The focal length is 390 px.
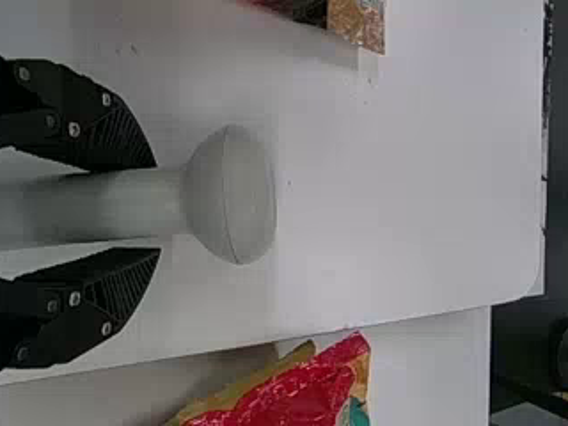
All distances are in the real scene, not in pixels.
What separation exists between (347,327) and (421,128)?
0.16m

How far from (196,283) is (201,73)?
0.402 feet

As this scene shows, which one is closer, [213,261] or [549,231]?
[213,261]

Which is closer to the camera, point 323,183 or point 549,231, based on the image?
point 323,183

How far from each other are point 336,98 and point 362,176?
58 mm

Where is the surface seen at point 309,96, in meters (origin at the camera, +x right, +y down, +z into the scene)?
(0.017, -0.078, 0.257)

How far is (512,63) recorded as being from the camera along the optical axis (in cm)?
35.7

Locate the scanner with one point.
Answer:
[229,196]

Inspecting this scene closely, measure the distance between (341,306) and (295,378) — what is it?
64mm

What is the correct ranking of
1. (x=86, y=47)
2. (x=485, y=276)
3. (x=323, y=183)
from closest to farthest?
1. (x=86, y=47)
2. (x=323, y=183)
3. (x=485, y=276)

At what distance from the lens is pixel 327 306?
26.7 cm

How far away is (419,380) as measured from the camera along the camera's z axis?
1.225ft

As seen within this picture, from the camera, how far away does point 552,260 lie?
1.72 metres

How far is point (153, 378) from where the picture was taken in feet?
0.85

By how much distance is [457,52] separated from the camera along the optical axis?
0.32 meters

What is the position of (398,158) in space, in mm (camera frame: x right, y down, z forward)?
(87, -41, 294)

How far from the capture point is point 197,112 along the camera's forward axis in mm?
223

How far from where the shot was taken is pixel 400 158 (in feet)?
0.97
